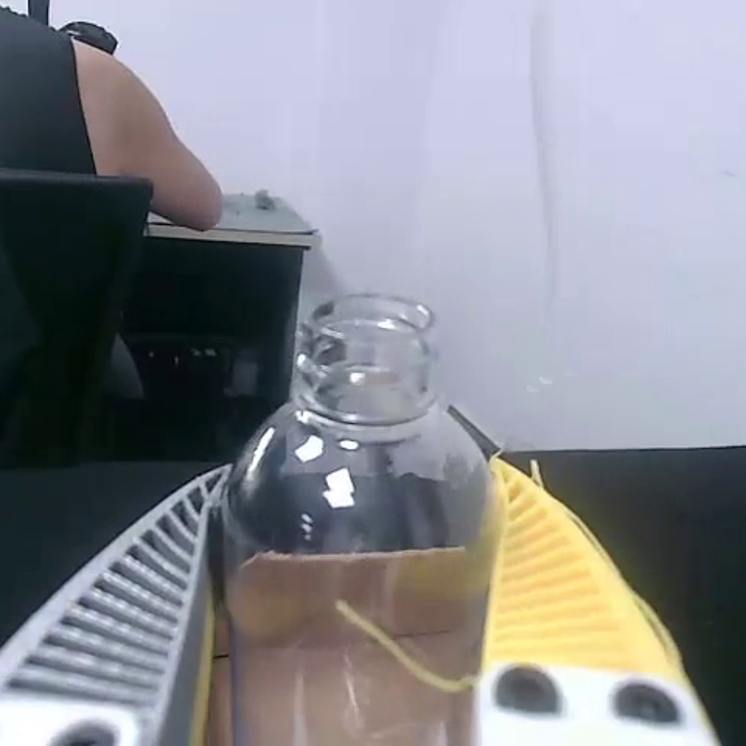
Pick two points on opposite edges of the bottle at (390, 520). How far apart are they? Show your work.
Physical size: about 4.2 cm
Edges: (223, 520), (498, 520)
Apparent size = 498 - 223 = 275 px
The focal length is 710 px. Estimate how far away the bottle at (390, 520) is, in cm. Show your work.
Distance = focal length * physical size / apparent size = 710 * 4.2 / 275 = 10.8 cm
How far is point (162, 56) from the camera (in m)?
1.591
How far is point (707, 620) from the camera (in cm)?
39.8
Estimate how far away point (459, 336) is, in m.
1.314
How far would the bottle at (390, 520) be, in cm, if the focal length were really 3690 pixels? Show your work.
Distance = focal length * physical size / apparent size = 3690 * 4.2 / 275 = 56.4 cm
